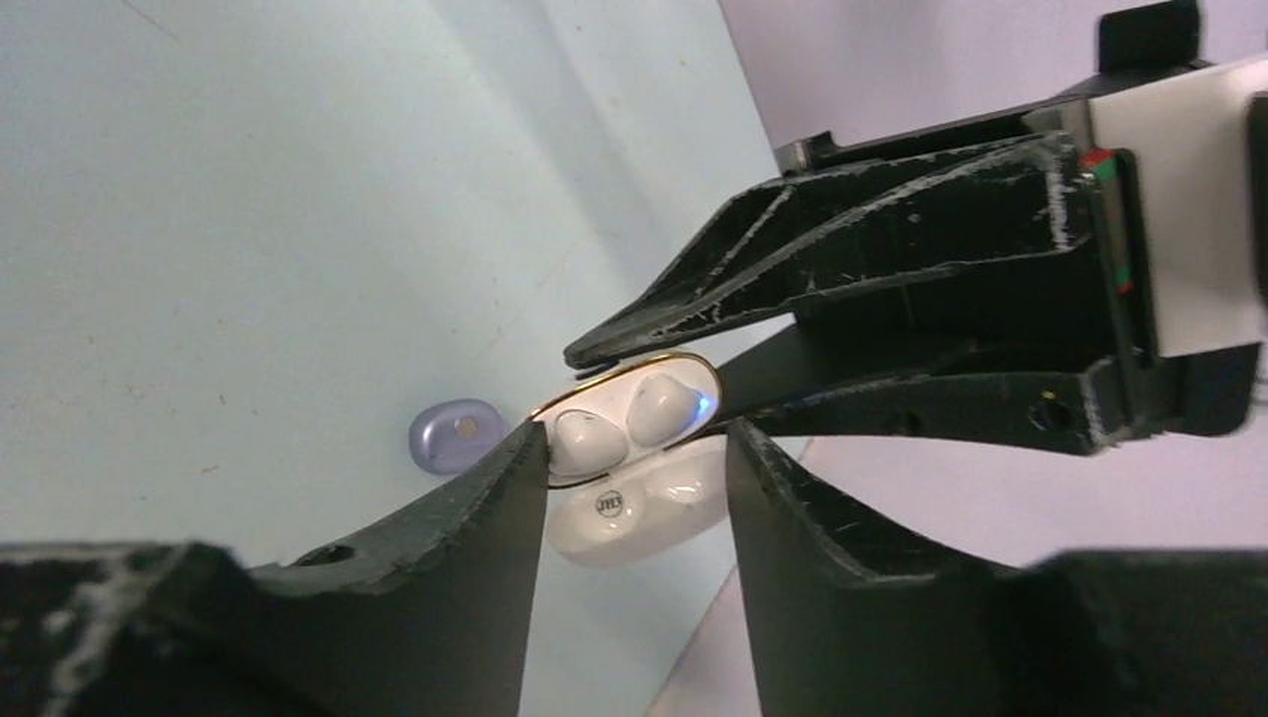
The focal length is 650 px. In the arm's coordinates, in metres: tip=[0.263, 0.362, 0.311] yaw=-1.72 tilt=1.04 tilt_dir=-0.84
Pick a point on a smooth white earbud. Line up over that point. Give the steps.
Smooth white earbud: pixel (588, 444)
Going straight down, the gripper lands at: (636, 434)
Gap right in the image ≈ -0.009 m
Gap up in the image ≈ -0.002 m
Image right, in the arm's axes = (cos(yaw), sin(yaw)) = (cos(-1.72), sin(-1.72)) = (-0.149, -0.989)
Image up, in the arm's axes = (-sin(yaw), cos(yaw)) = (0.989, -0.149)
Move = gap right × image right + gap up × image up = -0.009 × (-0.149, -0.989) + (-0.002) × (0.989, -0.149) = (-0.001, 0.009) m
Goal = tip + move = (0.263, 0.362) + (-0.001, 0.009) = (0.262, 0.371) m
Distance to move = √((-0.001)² + 0.009²) = 0.009 m
Lined up before moving (within 0.02 m)? 0.009 < 0.02, so yes
